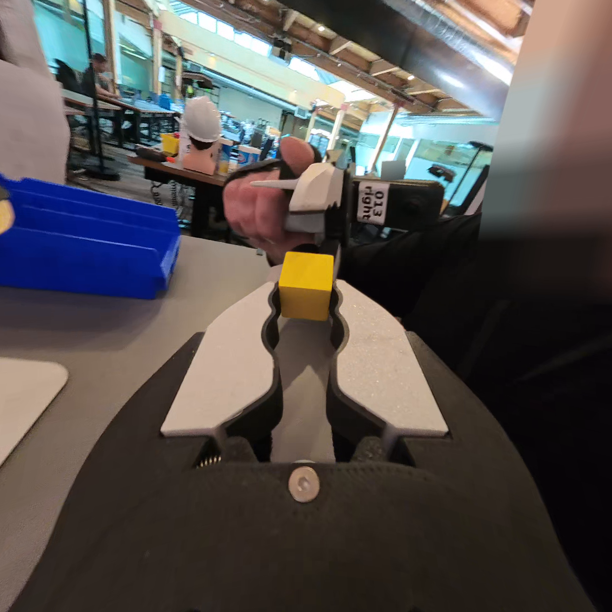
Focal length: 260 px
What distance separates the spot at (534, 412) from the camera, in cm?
24.8 centimeters.
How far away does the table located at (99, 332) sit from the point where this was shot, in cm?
35.8 centimeters.
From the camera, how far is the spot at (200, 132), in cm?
147.7 centimeters.
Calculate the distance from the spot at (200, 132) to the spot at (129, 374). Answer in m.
1.630 meters.
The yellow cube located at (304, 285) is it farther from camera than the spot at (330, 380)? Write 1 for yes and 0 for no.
1
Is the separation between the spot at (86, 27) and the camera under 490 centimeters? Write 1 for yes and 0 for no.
1
